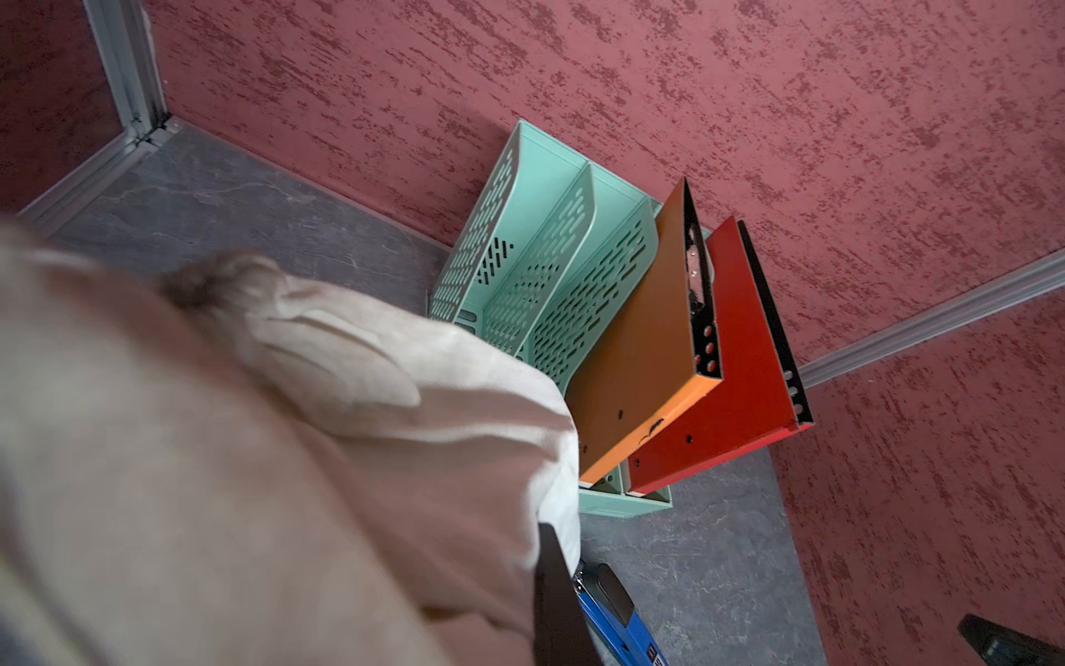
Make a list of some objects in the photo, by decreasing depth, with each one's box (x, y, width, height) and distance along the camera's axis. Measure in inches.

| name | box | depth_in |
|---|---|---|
| mint green file holder | [578, 466, 95, 52] | 16.9 |
| blue stapler | [574, 561, 93, 105] | 16.2 |
| mint green file holder | [428, 120, 233, 273] | 15.9 |
| orange binder | [628, 218, 185, 277] | 12.1 |
| orange binder | [566, 180, 156, 303] | 11.7 |

